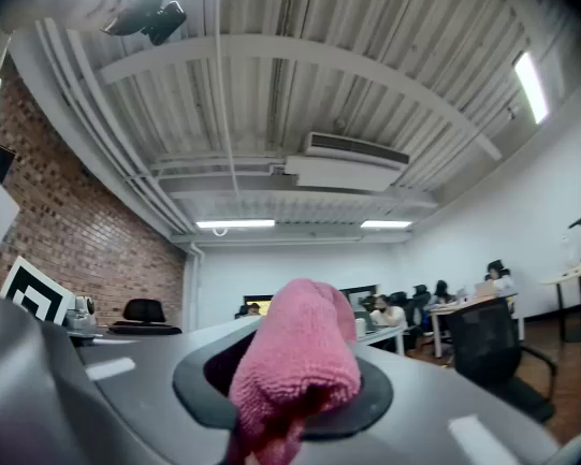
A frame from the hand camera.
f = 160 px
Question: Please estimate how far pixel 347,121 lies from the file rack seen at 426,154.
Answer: I don't see the file rack anywhere in the frame.

